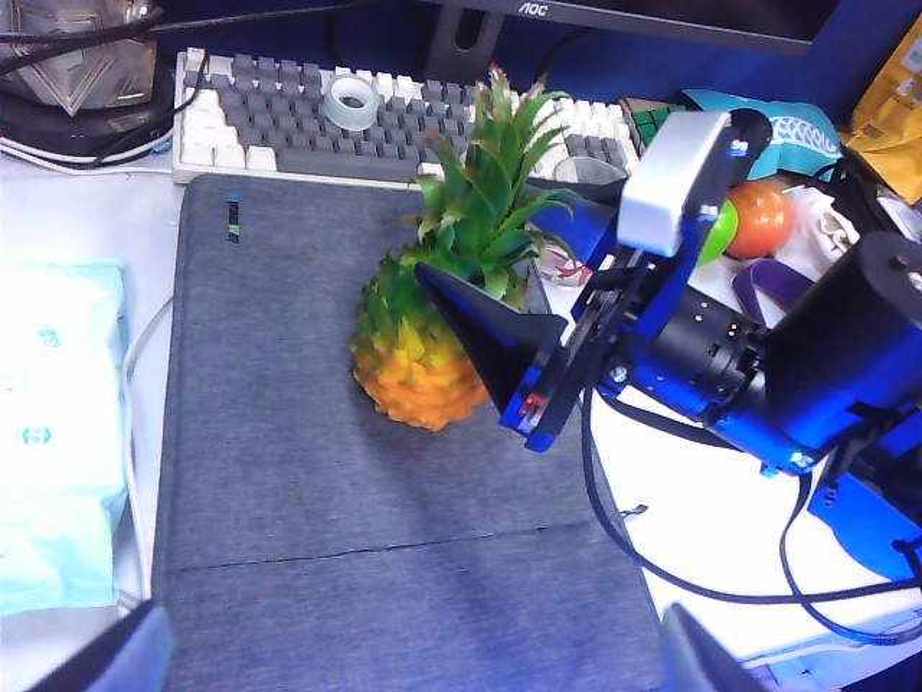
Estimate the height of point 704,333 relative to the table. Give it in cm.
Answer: 19.9 centimetres
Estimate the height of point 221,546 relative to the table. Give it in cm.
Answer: 2.4 centimetres
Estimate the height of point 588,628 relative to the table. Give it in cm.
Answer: 2.4 centimetres
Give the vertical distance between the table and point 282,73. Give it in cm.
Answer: 5.2 centimetres
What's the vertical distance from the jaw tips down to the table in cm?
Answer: 29.0 centimetres
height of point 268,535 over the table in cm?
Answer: 2.3 centimetres
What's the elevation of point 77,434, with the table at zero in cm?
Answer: 4.8 centimetres
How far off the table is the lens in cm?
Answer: 38.6 centimetres
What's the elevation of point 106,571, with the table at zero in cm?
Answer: 3.9 centimetres
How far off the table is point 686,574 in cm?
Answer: 0.0 centimetres
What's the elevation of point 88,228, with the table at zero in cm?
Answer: 0.0 centimetres
